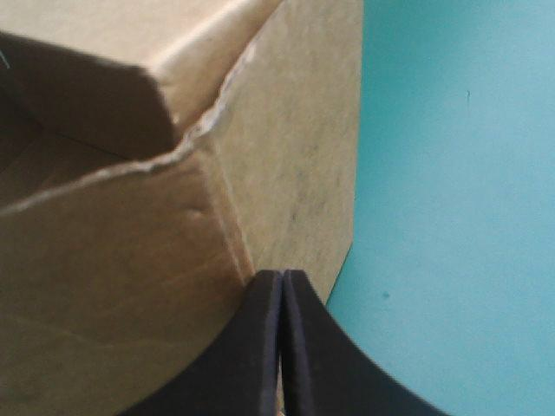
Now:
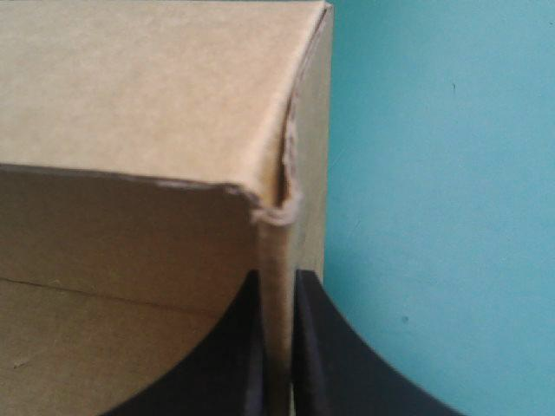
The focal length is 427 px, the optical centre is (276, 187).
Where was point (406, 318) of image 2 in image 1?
[387, 295]
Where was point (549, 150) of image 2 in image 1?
out of view
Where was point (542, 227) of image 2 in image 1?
[541, 230]
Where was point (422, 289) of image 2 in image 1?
[408, 270]
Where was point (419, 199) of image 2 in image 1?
[419, 188]
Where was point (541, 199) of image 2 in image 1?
[543, 205]
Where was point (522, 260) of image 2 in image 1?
[516, 258]
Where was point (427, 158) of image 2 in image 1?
[434, 152]
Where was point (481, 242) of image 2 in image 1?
[476, 235]
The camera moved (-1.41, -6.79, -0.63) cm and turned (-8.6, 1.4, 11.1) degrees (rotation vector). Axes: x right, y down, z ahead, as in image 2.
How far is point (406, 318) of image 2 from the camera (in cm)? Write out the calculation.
Same point in image 1: (387, 295)
Lens distortion: small
Corrected for the turn = (387, 295) rotated by (8.6, -1.4, -11.1) degrees = (386, 207)
Parallax in y = 207 - 318 = -111 px
Pixels from centre = 207 - 187 = 20 px
Depth = (focal length * move down - pixels from centre * move ahead) / parallax = (427 * (-6.79) - 20 * (-0.63)) / (-111) = (-2899.33 - (-12.6)) / (-111) = -2886.73 / (-111) = 26.0 cm
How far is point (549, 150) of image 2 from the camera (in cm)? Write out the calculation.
Same point in image 1: out of view, so can't triangulate
Estimated depth ~ 28.2 cm
